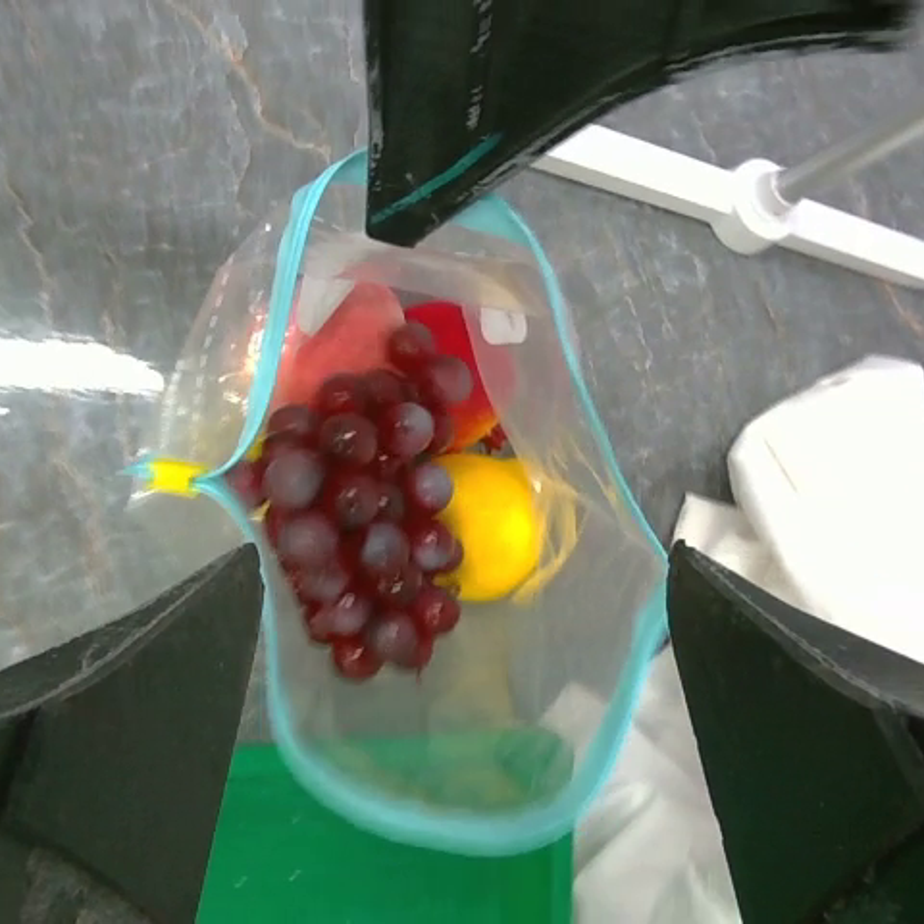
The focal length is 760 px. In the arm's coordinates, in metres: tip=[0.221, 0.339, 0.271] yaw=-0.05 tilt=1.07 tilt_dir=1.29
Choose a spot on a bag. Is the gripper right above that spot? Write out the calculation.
Bag: at (266, 347)
Going straight down, the gripper lands at: (331, 574)
Gap right in the image ≈ -0.033 m
Gap up in the image ≈ 0.058 m
Image right, in the arm's axes = (cos(yaw), sin(yaw)) = (cos(-0.05), sin(-0.05)) = (0.999, -0.050)
Image up, in the arm's axes = (-sin(yaw), cos(yaw)) = (0.050, 0.999)
Move = gap right × image right + gap up × image up = -0.033 × (0.999, -0.050) + 0.058 × (0.050, 0.999) = (-0.030, 0.060) m
Target = tip + move = (0.221, 0.339) + (-0.030, 0.060) = (0.191, 0.399) m
Distance to move = √((-0.030)² + 0.060²) = 0.067 m
Lined up (within 0.02 m)? 0.067 ≥ 0.02, so no
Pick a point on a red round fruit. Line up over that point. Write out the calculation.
Red round fruit: at (347, 434)
Going straight down, the gripper lands at: (331, 574)
Gap right in the image ≈ 0.003 m
Gap up in the image ≈ 0.048 m
Image right, in the arm's axes = (cos(yaw), sin(yaw)) = (cos(-0.05), sin(-0.05)) = (0.999, -0.050)
Image up, in the arm's axes = (-sin(yaw), cos(yaw)) = (0.050, 0.999)
Move = gap right × image right + gap up × image up = 0.003 × (0.999, -0.050) + 0.048 × (0.050, 0.999) = (0.005, 0.048) m
Target = tip + move = (0.221, 0.339) + (0.005, 0.048) = (0.226, 0.387) m
Distance to move = √(0.005² + 0.048²) = 0.048 m
Lined up already (within 0.02 m)? 0.048 ≥ 0.02, so no
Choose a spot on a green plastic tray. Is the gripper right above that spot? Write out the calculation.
Green plastic tray: at (287, 861)
Going straight down, the gripper lands at: (331, 574)
Gap right in the image ≈ 0.010 m (measured parallel to the ground, though from here the point appears left of the landing spot)
Gap up in the image ≈ -0.138 m
Image right, in the arm's axes = (cos(yaw), sin(yaw)) = (cos(-0.05), sin(-0.05)) = (0.999, -0.050)
Image up, in the arm's axes = (-sin(yaw), cos(yaw)) = (0.050, 0.999)
Move = gap right × image right + gap up × image up = 0.010 × (0.999, -0.050) + (-0.138) × (0.050, 0.999) = (0.003, -0.138) m
Target = tip + move = (0.221, 0.339) + (0.003, -0.138) = (0.224, 0.201) m
Distance to move = √(0.003² + (-0.138)²) = 0.138 m
Lined up (within 0.02 m)? 0.138 ≥ 0.02, so no
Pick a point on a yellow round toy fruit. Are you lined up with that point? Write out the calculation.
Yellow round toy fruit: at (491, 514)
Going straight down, the gripper lands at: (331, 574)
Gap right in the image ≈ 0.085 m
Gap up in the image ≈ 0.028 m
Image right, in the arm's axes = (cos(yaw), sin(yaw)) = (cos(-0.05), sin(-0.05)) = (0.999, -0.050)
Image up, in the arm's axes = (-sin(yaw), cos(yaw)) = (0.050, 0.999)
Move = gap right × image right + gap up × image up = 0.085 × (0.999, -0.050) + 0.028 × (0.050, 0.999) = (0.086, 0.024) m
Target = tip + move = (0.221, 0.339) + (0.086, 0.024) = (0.307, 0.363) m
Distance to move = √(0.086² + 0.024²) = 0.089 m
Lined up (within 0.02 m)? 0.089 ≥ 0.02, so no
